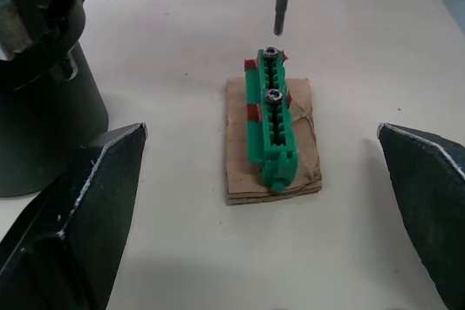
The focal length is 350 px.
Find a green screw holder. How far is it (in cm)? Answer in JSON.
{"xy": [272, 144], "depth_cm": 9.1}
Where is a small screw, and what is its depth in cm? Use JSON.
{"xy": [274, 96], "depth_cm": 10.0}
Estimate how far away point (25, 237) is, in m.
0.057
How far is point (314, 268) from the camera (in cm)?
8.0
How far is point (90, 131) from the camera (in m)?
0.102
